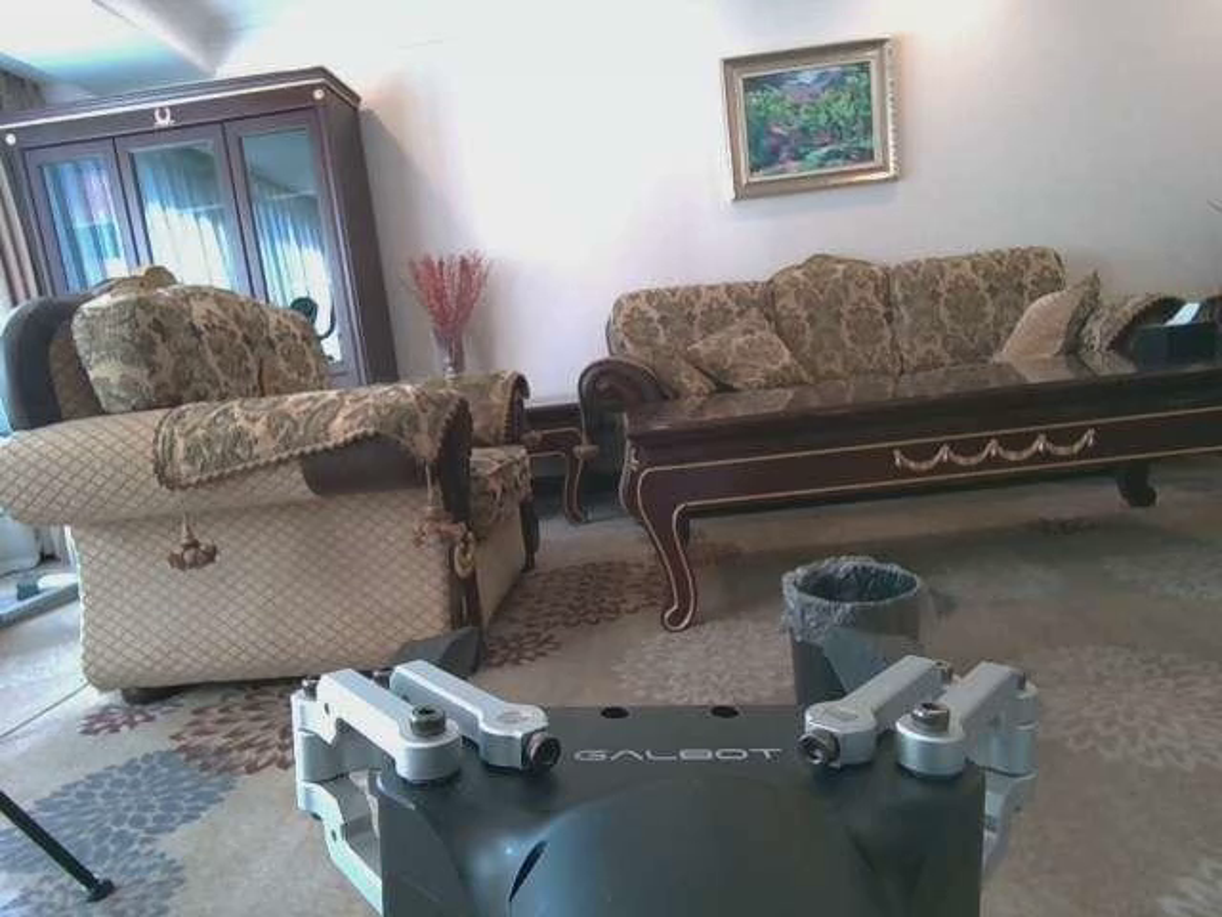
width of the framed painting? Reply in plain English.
roughly 0.784 m
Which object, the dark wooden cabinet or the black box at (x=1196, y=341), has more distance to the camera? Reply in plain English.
Looks like the dark wooden cabinet.
